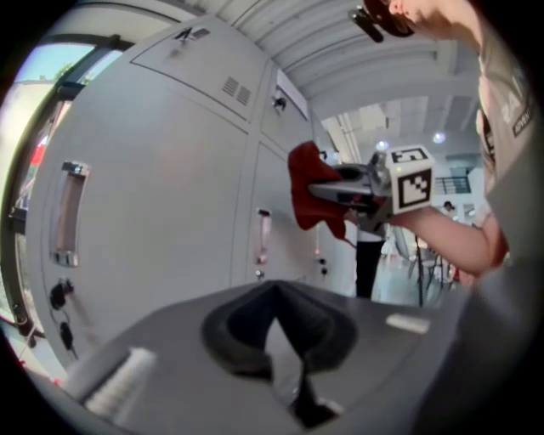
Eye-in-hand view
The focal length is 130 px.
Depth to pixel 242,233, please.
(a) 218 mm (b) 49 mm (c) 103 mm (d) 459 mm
(a) 218 mm
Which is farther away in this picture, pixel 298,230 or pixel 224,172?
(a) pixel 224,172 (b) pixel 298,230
(b) pixel 298,230
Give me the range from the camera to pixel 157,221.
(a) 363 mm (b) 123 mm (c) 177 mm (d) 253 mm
(b) 123 mm
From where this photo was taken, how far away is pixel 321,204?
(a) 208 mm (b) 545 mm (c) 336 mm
(a) 208 mm
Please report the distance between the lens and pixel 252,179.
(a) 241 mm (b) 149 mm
(a) 241 mm
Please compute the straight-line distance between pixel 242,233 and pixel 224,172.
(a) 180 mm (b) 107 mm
(b) 107 mm
